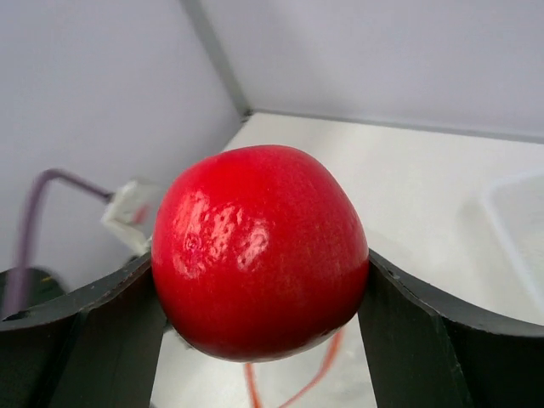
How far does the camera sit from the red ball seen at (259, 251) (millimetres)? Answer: 93 mm
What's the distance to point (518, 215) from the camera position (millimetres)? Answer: 466 mm
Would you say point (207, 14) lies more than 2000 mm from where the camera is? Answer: no
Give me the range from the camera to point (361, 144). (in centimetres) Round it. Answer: 76 cm
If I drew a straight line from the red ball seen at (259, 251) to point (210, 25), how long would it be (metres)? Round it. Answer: 0.88 m
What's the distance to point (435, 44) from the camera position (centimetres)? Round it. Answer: 57 cm
